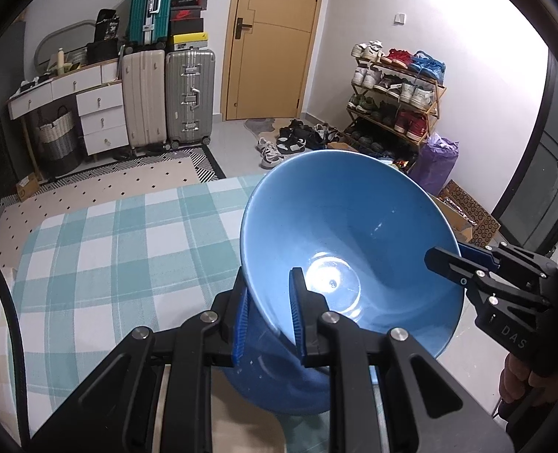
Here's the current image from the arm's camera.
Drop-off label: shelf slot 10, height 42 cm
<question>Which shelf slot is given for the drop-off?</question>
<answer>Slot 10</answer>
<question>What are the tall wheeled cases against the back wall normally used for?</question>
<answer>Carrying clothes and belongings when travelling</answer>
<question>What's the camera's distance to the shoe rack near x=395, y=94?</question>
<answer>1405 millimeters</answer>
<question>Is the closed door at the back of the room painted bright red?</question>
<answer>No, it's light brown.</answer>
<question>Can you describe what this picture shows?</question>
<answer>A black gripper holds a blue bowl above a table with a checked cloth, with suitcases, a door and a rack of shoes in the background.</answer>
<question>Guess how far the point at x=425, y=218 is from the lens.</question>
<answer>188 millimeters</answer>
